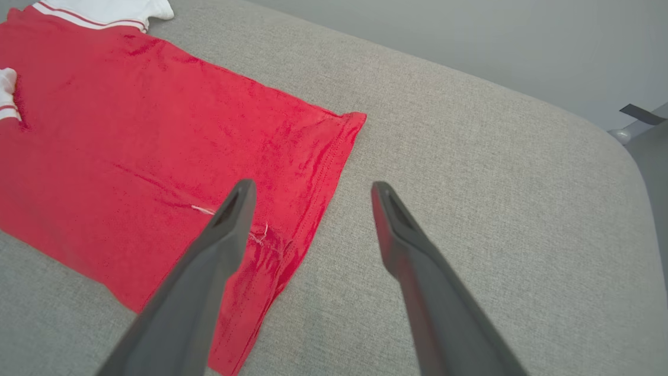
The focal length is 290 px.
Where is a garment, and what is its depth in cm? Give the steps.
Pixel: (131, 127)
Edge pixels: (48, 255), (177, 47)
Span in pixels = √((177 − 48)² + (255 − 47)²) = 245 px
Actual span ≈ 22.7 cm
Distance = focal length × actual span / span in pixels = 290 × 22.7 / 245 = 26.9 cm
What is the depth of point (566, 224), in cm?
27.0
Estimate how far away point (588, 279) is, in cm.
24.8
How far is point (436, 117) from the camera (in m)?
0.32
